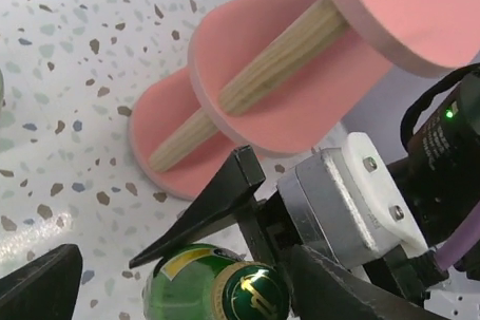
Would you say the green bottle at 224,309 is left or right of the gripper?
A. left
B. right
Answer: B.
